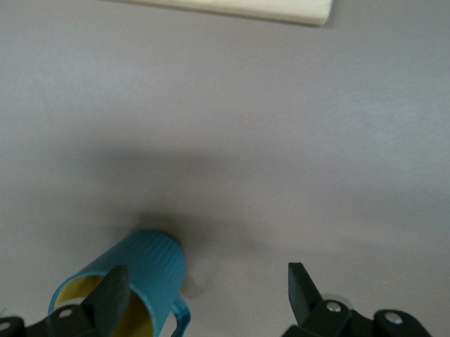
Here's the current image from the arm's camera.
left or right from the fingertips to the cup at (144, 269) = Left
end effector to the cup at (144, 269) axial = 42 millimetres
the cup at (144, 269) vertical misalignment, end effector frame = Down 22 millimetres
